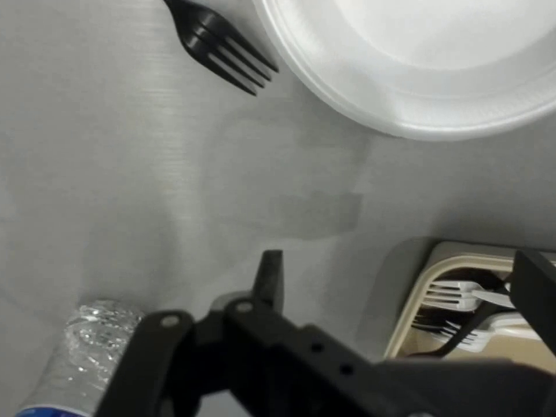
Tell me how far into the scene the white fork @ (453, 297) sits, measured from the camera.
Estimated at 0.327 metres.
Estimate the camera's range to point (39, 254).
Maybe 0.352 metres.
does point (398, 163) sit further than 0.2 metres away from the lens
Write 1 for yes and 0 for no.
1
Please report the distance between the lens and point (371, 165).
Point (371, 165) sits about 0.289 metres away.
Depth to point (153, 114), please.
Somewhere near 0.274 metres.
